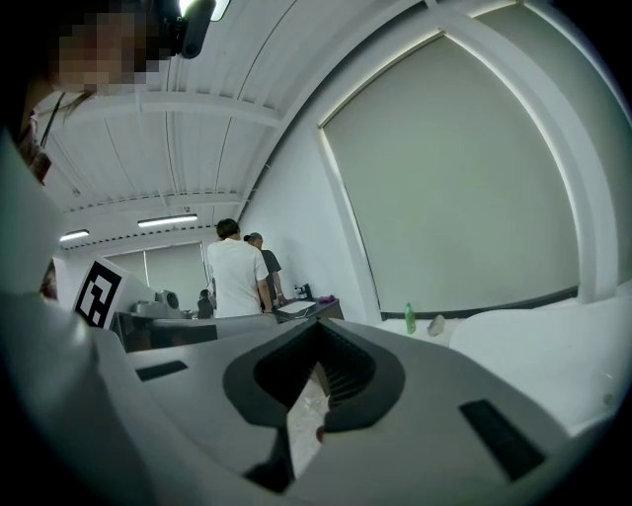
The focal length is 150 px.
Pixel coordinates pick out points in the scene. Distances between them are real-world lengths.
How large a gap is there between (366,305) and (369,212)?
80.6cm

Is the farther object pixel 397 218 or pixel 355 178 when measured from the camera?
pixel 355 178

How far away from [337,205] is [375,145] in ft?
2.009

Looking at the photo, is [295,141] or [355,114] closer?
[355,114]

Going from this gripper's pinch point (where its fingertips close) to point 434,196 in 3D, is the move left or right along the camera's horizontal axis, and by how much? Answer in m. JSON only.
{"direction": "right", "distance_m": 0.789}

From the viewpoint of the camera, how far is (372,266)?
4.259ft

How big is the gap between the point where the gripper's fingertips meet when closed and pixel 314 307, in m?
1.311

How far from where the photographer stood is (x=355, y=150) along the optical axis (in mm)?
1213

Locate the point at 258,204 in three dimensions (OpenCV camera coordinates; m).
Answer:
(-1.130, -0.843, 2.653)

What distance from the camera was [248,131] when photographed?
157.1 centimetres

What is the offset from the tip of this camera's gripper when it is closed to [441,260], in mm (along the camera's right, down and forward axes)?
(856, 28, 745)

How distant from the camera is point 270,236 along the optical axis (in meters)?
2.416

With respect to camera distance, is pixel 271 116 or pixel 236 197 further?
pixel 236 197

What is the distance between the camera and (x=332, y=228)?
1345 millimetres

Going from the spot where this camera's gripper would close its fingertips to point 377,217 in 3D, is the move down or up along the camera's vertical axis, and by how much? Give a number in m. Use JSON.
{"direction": "up", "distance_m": 0.310}

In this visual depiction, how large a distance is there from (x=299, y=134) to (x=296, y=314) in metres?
1.927

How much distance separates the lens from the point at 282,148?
178.0 cm

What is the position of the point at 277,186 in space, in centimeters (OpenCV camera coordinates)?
(-56.7, -88.3, 198.9)

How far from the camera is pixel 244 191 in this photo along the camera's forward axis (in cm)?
271.0

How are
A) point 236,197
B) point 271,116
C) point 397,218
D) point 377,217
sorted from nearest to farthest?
point 397,218
point 377,217
point 271,116
point 236,197

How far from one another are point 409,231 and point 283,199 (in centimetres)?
154.5

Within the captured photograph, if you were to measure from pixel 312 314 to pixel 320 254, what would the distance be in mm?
605

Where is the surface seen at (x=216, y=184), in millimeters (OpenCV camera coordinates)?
(-1907, -1212, 2375)

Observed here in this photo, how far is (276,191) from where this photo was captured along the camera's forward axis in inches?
80.19

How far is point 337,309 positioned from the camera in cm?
135.8

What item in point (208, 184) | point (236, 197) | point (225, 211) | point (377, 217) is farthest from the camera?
point (225, 211)

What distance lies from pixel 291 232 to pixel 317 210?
558mm
